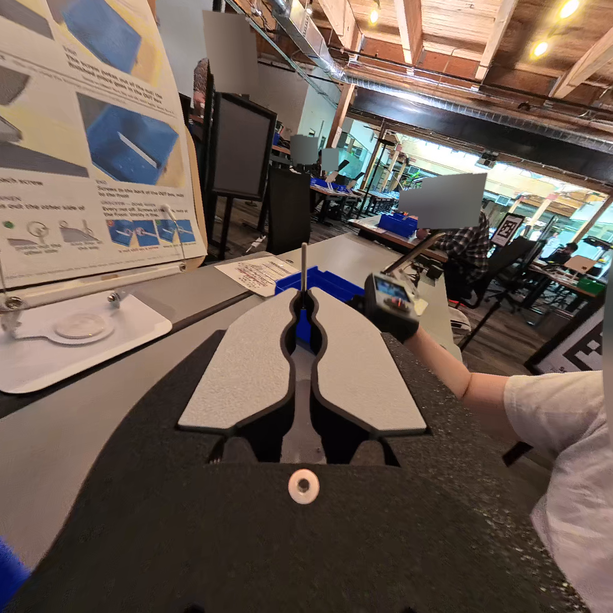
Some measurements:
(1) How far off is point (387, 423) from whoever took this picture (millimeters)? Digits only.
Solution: 65
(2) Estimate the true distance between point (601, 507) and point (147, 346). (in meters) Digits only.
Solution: 0.641
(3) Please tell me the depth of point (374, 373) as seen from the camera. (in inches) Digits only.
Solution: 3.1
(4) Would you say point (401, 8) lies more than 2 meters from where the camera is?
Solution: Yes
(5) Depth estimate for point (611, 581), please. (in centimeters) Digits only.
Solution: 26.0
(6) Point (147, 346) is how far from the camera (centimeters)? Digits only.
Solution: 43.2
